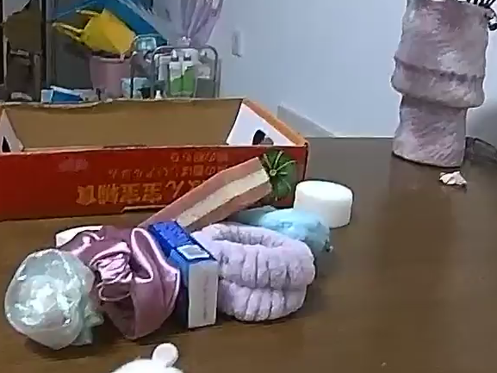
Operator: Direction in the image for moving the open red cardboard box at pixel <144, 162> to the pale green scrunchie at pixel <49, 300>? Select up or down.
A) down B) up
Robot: A) down
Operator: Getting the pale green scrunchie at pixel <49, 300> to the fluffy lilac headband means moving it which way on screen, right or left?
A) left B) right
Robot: B) right
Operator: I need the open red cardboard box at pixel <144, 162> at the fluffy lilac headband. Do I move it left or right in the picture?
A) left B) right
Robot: B) right
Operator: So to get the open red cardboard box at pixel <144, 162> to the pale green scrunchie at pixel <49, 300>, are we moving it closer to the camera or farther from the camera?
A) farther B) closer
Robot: B) closer
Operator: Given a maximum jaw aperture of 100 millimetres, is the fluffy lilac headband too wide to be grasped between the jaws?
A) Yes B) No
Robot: B) No
